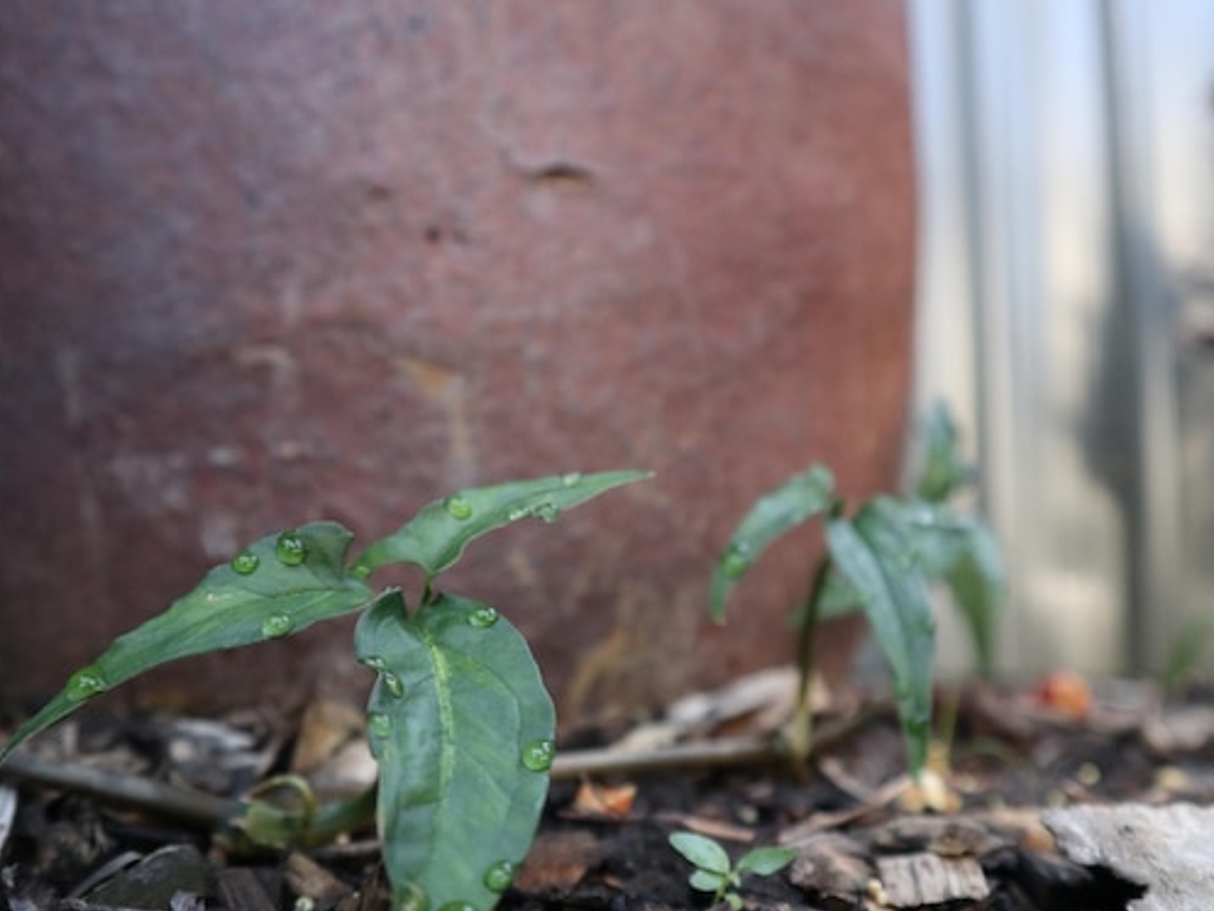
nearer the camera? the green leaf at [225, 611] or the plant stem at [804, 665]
the green leaf
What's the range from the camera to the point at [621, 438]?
47.2 centimetres
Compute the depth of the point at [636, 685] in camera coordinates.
47.8 centimetres
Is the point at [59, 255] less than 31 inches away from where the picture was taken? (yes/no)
yes
